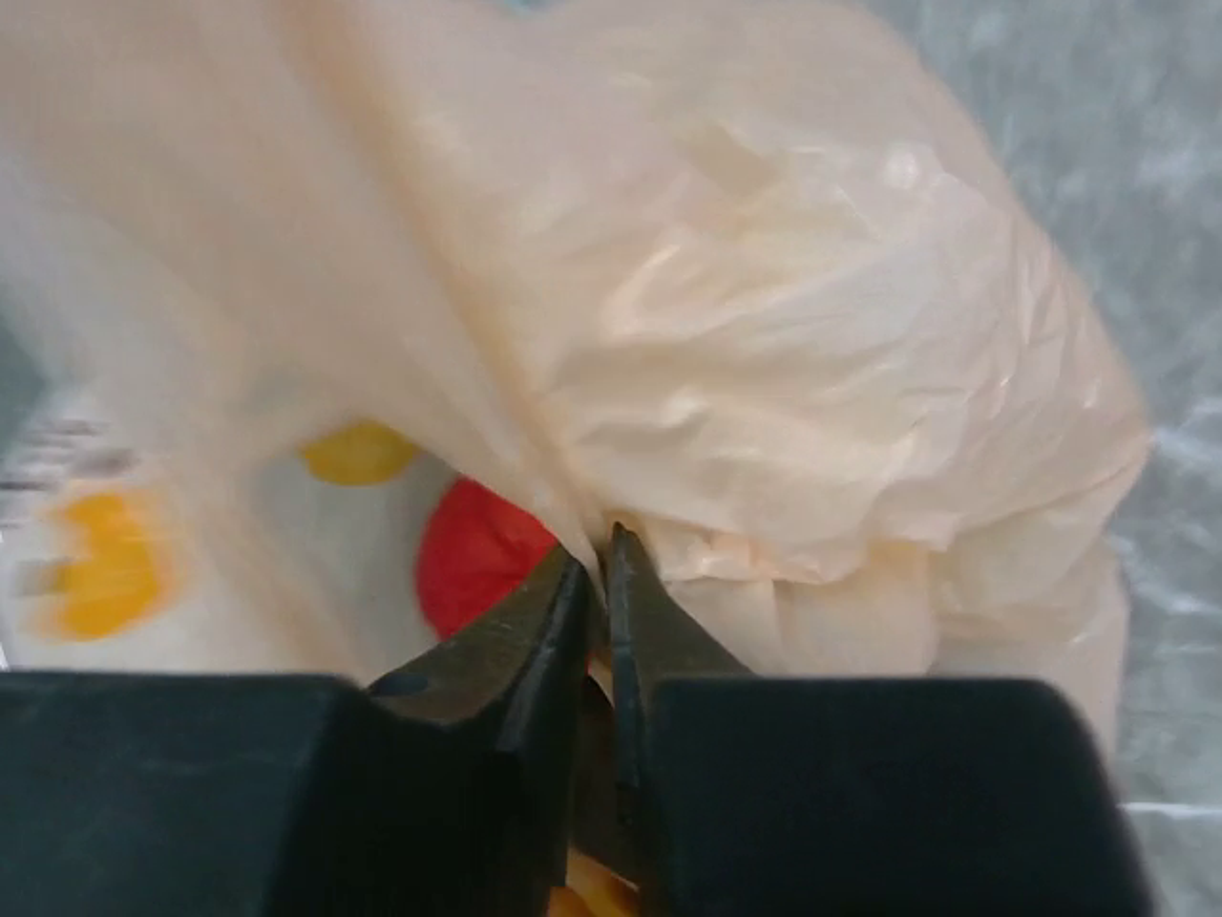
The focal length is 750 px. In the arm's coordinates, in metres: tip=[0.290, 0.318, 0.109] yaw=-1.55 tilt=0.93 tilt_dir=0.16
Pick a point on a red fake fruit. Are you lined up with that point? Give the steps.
Red fake fruit: pixel (478, 554)
Where the gripper would land if lowered vertically: (598, 547)
Gap right in the image ≈ -0.040 m
Gap up in the image ≈ -0.006 m
Image right, in the arm's axes = (cos(yaw), sin(yaw)) = (cos(-1.55), sin(-1.55)) = (0.021, -1.000)
Image up, in the arm's axes = (-sin(yaw), cos(yaw)) = (1.000, 0.021)
Move = gap right × image right + gap up × image up = -0.040 × (0.021, -1.000) + (-0.006) × (1.000, 0.021) = (-0.007, 0.040) m
New position = tip + move = (0.290, 0.318) + (-0.007, 0.040) = (0.283, 0.358) m
Distance to move = √((-0.007)² + 0.040²) = 0.041 m
Lined up (within 0.02 m)? 0.041 ≥ 0.02, so no
